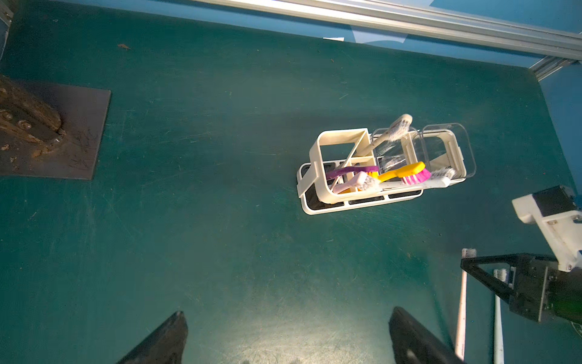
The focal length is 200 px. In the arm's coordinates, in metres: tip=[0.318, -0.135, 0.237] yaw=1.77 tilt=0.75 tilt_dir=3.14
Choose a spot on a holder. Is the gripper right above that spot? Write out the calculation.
Holder: pixel (315, 153)
Going straight down, the gripper lands at: (259, 274)
Error right in the image ~ 0.059 m
Error up in the image ~ 0.140 m
Image right, in the arm's axes = (cos(yaw), sin(yaw)) = (cos(1.77), sin(1.77)) = (-0.198, 0.980)
Image up, in the arm's axes = (-sin(yaw), cos(yaw)) = (-0.980, -0.198)
Move = error right * image right + error up * image up = 0.059 * (-0.198, 0.980) + 0.140 * (-0.980, -0.198) = (-0.149, 0.030) m
Target = tip + move = (0.318, -0.135) + (-0.149, 0.030) = (0.169, -0.105) m
Length of the move = sqrt((-0.149)**2 + 0.030**2) = 0.152 m
Lined up (within 0.02 m)? 0.152 >= 0.02, so no
